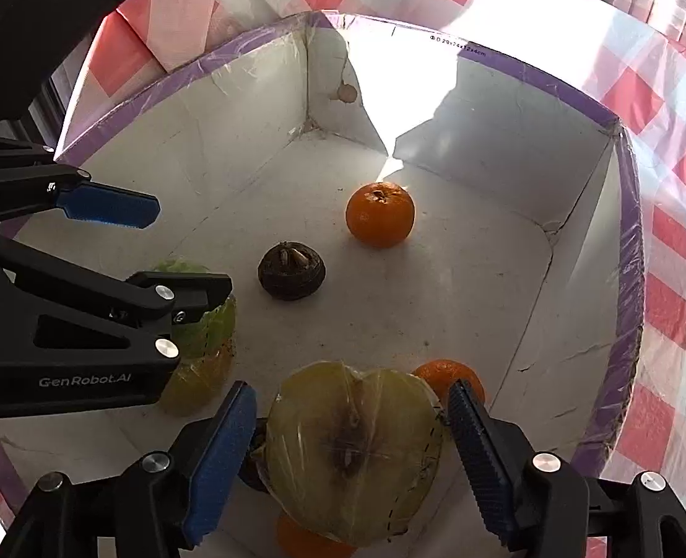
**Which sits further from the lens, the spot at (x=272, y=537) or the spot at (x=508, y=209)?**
the spot at (x=508, y=209)

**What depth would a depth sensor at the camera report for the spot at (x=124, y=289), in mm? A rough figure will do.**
103 mm

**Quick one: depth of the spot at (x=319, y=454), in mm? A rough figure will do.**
115 mm

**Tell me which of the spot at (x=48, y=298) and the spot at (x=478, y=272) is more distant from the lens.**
the spot at (x=478, y=272)

